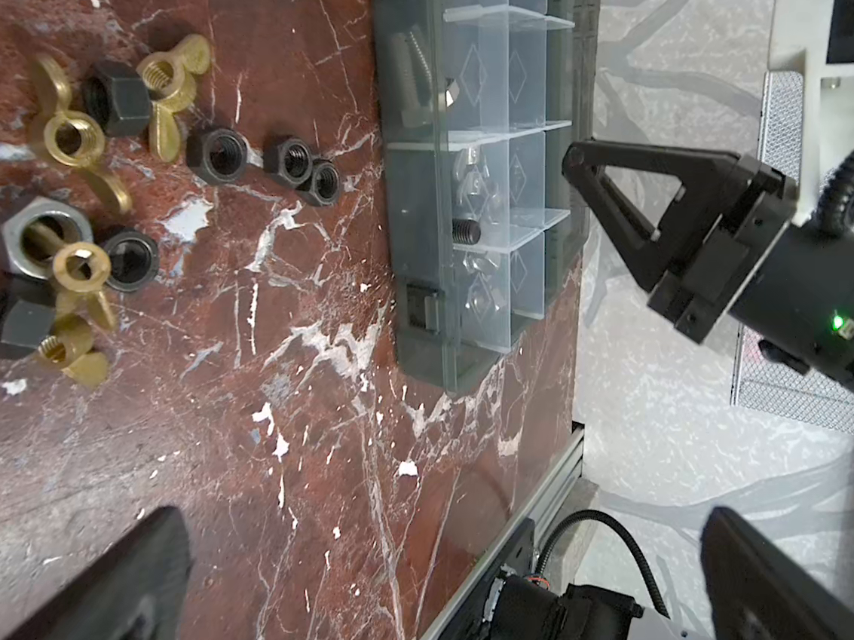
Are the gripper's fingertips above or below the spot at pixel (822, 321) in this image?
Below.
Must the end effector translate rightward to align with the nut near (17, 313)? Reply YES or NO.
NO.
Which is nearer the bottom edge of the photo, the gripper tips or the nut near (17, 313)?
The gripper tips.
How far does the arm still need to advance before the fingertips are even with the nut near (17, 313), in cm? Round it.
6
